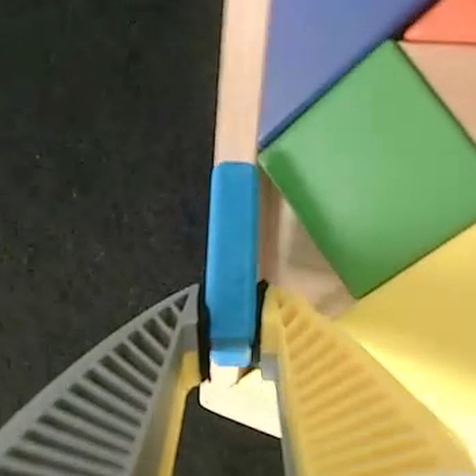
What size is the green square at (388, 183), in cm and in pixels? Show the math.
Physical size: about 3.9 cm
Edge pixels: (325, 95), (434, 247)
Size in pixels = sqrt((434 - 325)^2 + (247 - 95)^2) = 187 px
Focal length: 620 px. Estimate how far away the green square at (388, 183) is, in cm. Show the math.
Distance from the camera = focal length * physical size / size in pixels = 620 * 3.9 / 187 = 12.9 cm
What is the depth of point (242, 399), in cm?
15.3
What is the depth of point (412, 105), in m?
0.123
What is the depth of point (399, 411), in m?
0.091
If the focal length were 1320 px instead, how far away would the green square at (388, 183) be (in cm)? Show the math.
Distance from the camera = focal length * physical size / size in pixels = 1320 * 3.9 / 187 = 27.5 cm
